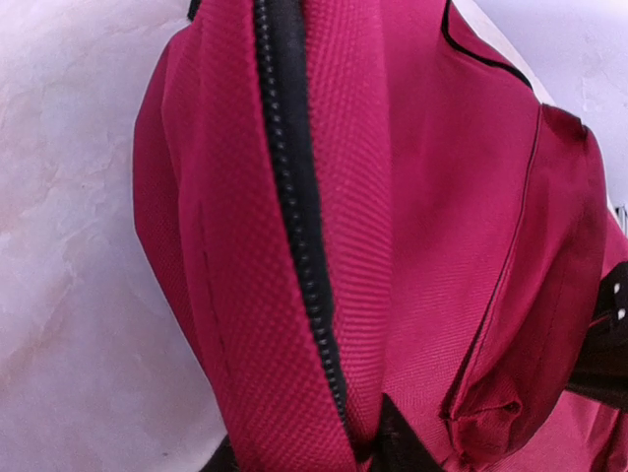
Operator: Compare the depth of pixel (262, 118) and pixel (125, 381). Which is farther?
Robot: Pixel (125, 381).
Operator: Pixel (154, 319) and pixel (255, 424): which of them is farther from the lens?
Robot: Pixel (154, 319).
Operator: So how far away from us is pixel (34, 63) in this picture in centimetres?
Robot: Approx. 12.2 cm.
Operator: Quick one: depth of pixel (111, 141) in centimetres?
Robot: Approx. 13.3 cm.
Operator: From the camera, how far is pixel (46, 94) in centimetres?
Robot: Approx. 12.3 cm.
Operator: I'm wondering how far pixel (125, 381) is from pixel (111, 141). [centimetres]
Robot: Approx. 10.1 cm.
